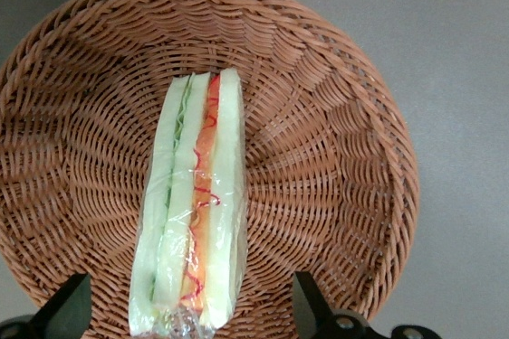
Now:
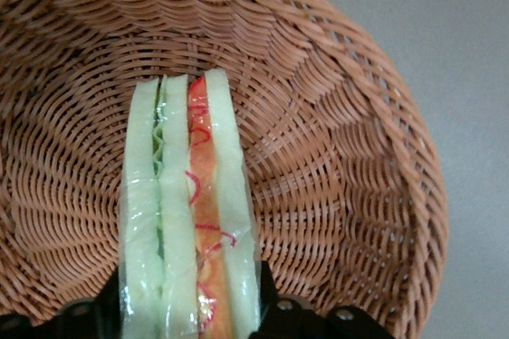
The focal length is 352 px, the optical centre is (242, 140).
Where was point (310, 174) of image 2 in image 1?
[311, 149]
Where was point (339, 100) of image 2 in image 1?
[329, 87]
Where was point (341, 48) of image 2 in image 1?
[327, 47]
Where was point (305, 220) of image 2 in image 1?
[309, 187]
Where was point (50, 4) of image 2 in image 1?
[104, 24]
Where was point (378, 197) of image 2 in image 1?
[365, 163]
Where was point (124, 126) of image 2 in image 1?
[159, 116]
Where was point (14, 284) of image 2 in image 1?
[74, 250]
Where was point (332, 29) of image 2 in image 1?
[320, 33]
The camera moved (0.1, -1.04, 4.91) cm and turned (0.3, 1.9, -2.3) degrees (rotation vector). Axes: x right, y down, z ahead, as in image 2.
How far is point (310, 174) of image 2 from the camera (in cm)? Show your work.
In image 1: (311, 149)
Lens distortion: small
With the camera's turn undone = (311, 149) rotated by (-0.3, -1.9, 2.3) degrees = (299, 153)
Parallax in y = 153 - 174 = -21 px
Pixels from centre = 153 - 140 = 13 px
Depth = (focal length * move down - pixels from centre * move ahead) / parallax = (352 * (-1.04) - 13 * 4.91) / (-21) = (-366.08 - 63.83) / (-21) = -429.91 / (-21) = 20.5 cm
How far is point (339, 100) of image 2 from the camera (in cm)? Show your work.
In image 1: (329, 87)
Lens distortion: small
With the camera's turn undone = (329, 87) rotated by (-0.3, -1.9, 2.3) degrees = (319, 93)
Parallax in x = 319 - 339 = -20 px
Pixels from centre = 319 - 242 = 77 px
Depth = (focal length * move right - pixels from centre * move ahead) / parallax = (352 * 0.1 - 77 * 4.91) / (-20) = (35.2 - 378.07) / (-20) = -342.87 / (-20) = 17.1 cm
